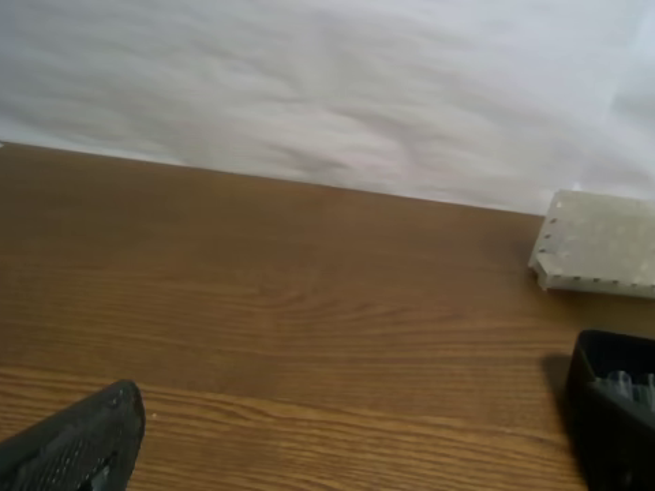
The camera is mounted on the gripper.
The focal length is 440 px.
**Order the white rack at (625,246) and the spot at pixel (204,68) by distance to the camera: which is closest? Answer in a sentence.**
Of the two, the white rack at (625,246) and the spot at pixel (204,68), the one nearest the camera is the white rack at (625,246).

**I want the depth gap: how far behind the spot at pixel (627,389) is the spot at pixel (6,79)? A rough figure will do. Answer in a sentence.**
From the viewpoint, the spot at pixel (6,79) is farther than the spot at pixel (627,389) by approximately 287 mm.

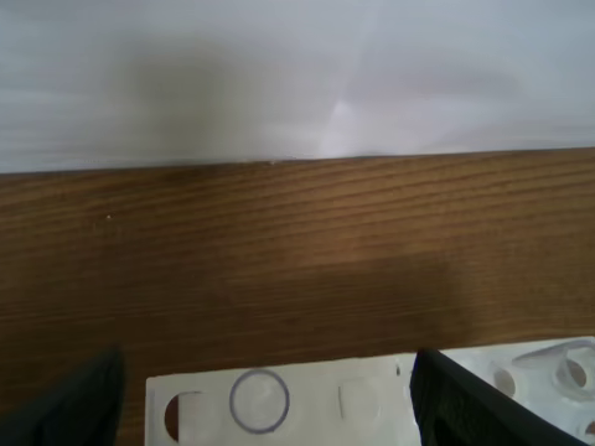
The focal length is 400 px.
**Order the spot at pixel (585,237) and the spot at pixel (480,351) by distance to the camera: which is closest? Answer in a sentence.**
Of the two, the spot at pixel (585,237) and the spot at pixel (480,351), the one nearest the camera is the spot at pixel (480,351).

**I want the depth gap: how far behind the white rack at (355,399) is the spot at pixel (533,41)? A rough figure will do. Answer in a sentence.**
From the viewpoint, the spot at pixel (533,41) is farther than the white rack at (355,399) by approximately 77 mm.

